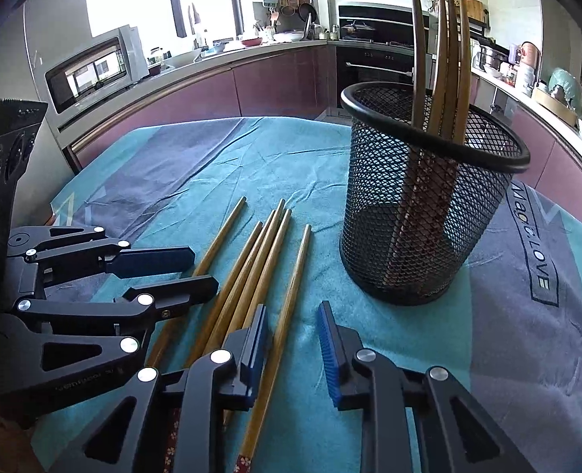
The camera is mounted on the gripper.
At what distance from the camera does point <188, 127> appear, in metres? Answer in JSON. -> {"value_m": 0.315}
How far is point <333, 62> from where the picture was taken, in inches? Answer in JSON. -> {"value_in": 67.4}
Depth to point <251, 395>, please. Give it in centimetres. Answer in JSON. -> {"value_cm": 6.2}
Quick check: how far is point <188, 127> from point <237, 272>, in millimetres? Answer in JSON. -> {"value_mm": 278}
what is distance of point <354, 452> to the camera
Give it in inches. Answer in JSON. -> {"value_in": 2.9}
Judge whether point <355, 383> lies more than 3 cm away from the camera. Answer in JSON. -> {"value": true}
